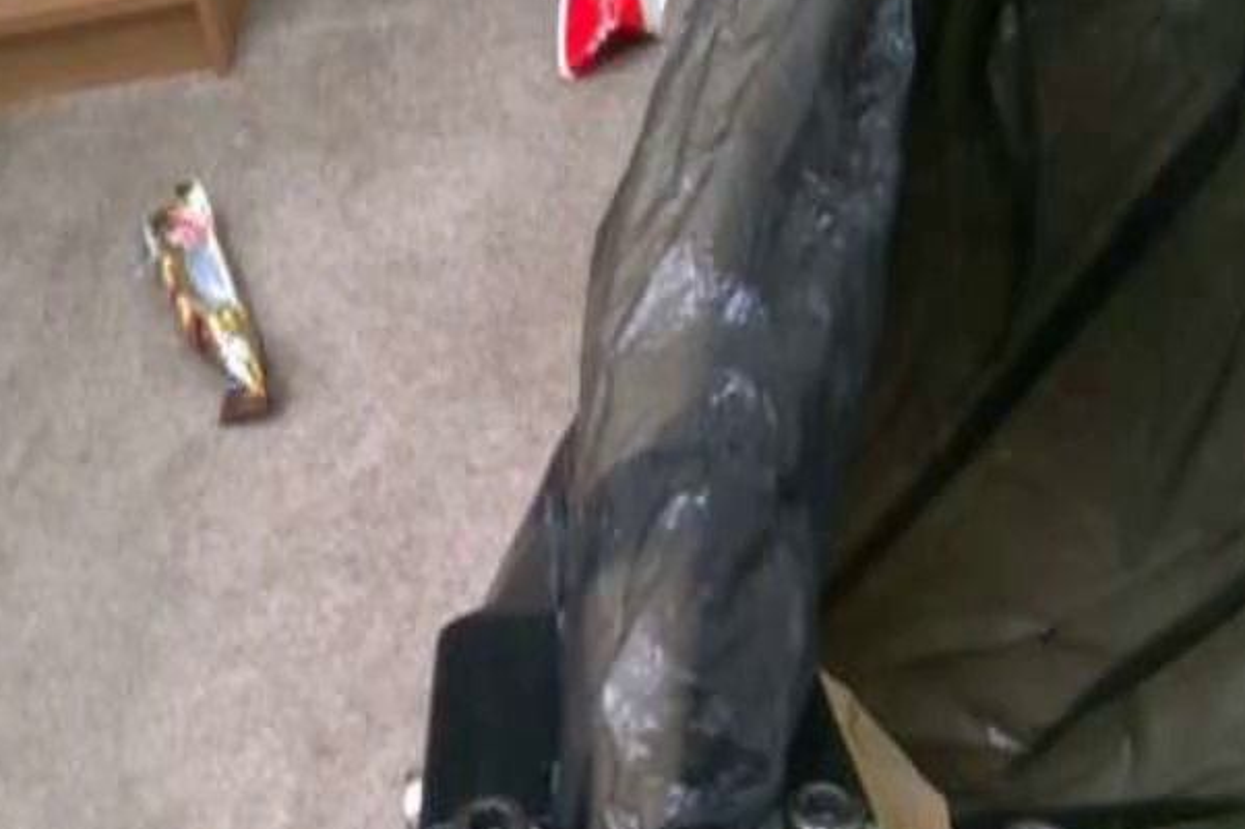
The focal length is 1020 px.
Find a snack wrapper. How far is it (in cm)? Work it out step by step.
Location: (180, 232)
Edges: (170, 202), (248, 418)
Apparent span = √((248 - 170)² + (418 - 202)²) = 230 px
Real span ≈ 17.9 cm
Depth = focal length × real span / apparent span = 1020 × 17.9 / 230 = 79.4 cm
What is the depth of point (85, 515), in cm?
69.5
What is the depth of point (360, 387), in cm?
72.5
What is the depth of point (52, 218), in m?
0.869
